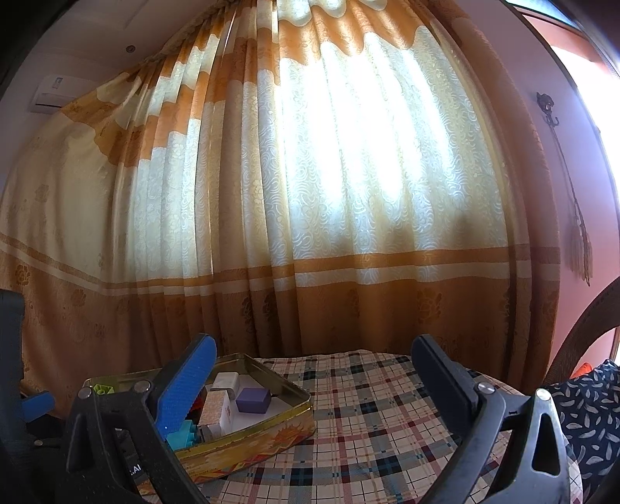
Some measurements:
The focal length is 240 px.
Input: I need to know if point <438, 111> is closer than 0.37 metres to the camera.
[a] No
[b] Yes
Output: a
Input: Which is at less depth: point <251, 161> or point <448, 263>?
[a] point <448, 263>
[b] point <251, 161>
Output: a
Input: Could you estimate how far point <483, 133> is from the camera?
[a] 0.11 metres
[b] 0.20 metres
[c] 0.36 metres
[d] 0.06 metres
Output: c
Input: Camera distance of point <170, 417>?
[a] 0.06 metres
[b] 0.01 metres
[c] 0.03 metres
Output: a
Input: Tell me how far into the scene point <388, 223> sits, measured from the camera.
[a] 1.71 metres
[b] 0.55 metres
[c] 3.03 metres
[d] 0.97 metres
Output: b
